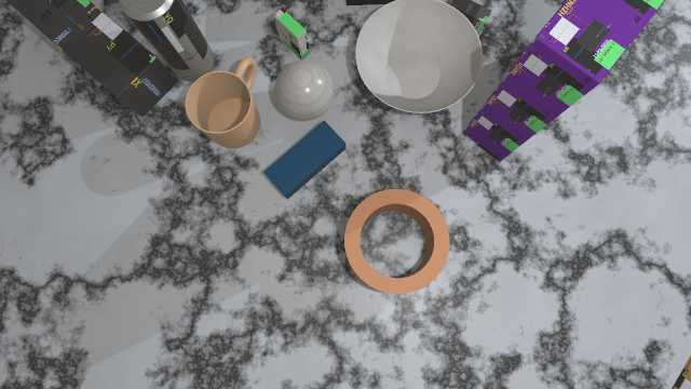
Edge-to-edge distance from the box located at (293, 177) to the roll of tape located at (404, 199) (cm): 6 cm
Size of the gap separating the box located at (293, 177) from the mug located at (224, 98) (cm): 4 cm
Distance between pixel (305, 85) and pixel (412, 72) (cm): 15 cm
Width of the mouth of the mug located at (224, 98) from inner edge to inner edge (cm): 7 cm
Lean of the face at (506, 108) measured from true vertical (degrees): 0°
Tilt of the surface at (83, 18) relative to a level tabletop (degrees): 0°
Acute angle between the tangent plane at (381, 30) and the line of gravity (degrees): 37°
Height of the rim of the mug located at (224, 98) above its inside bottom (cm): 6 cm
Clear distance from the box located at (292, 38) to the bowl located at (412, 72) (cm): 6 cm
